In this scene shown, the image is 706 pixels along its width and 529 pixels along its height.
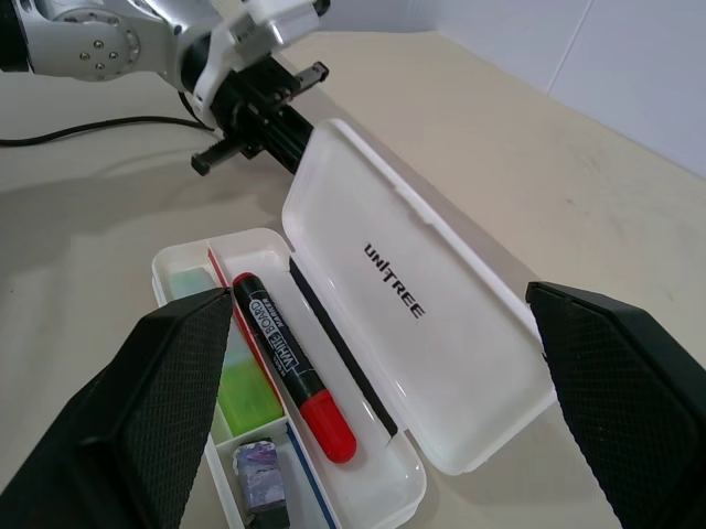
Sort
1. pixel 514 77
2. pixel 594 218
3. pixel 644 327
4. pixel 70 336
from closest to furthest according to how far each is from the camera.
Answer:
1. pixel 644 327
2. pixel 70 336
3. pixel 594 218
4. pixel 514 77

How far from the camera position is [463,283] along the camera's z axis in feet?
0.645

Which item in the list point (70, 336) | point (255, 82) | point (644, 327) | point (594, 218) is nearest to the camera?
point (644, 327)

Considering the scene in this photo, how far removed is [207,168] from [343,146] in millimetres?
99

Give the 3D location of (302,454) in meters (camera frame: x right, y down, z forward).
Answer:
(-0.020, 0.088, 0.199)

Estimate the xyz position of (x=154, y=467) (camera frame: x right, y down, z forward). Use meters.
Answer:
(-0.028, 0.030, 0.063)

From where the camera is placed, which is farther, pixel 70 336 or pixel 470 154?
pixel 470 154

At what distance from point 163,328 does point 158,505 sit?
0.026 m

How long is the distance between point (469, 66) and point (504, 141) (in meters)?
0.231

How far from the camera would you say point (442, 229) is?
20.4 centimetres

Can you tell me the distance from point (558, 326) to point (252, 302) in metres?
0.184

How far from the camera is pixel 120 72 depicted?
0.284 meters

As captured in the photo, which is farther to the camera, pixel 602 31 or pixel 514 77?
pixel 514 77

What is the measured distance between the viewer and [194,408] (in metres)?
0.078

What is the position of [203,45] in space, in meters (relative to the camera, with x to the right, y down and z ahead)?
(-0.096, -0.145, 0.288)

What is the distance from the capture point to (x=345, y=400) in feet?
0.751

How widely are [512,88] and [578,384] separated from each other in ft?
2.097

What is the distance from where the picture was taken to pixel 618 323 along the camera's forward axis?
2.84 inches

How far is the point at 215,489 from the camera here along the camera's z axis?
0.192 metres

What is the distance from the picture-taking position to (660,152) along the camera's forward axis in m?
0.549

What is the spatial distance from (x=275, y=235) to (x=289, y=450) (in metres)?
0.143

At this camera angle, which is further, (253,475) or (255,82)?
(255,82)

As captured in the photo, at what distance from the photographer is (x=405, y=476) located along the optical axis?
20.6cm
